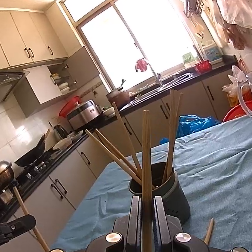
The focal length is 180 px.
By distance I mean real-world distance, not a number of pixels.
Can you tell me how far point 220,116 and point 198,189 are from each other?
1.233 meters

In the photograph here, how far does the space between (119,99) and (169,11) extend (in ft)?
3.886

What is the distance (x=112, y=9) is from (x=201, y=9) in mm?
1136

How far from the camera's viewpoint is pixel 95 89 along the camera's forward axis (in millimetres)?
2250

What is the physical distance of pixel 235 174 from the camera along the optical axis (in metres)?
0.316

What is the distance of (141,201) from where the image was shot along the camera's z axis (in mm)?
112

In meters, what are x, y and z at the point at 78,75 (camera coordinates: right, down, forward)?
(-0.606, -0.659, 2.243)

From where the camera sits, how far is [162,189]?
256 millimetres

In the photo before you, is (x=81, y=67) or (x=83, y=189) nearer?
(x=83, y=189)

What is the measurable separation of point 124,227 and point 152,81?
212.8cm

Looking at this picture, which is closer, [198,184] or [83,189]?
[198,184]

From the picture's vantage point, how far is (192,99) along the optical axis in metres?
1.417

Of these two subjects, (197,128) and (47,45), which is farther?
(47,45)

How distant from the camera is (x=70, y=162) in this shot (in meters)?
1.380

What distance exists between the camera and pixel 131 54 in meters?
2.081

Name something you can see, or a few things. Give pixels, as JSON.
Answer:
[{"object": "darker wooden chopstick", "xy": [146, 156]}]

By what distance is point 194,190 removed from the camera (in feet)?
1.124

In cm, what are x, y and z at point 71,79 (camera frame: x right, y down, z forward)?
(-72.1, -61.5, 228.8)
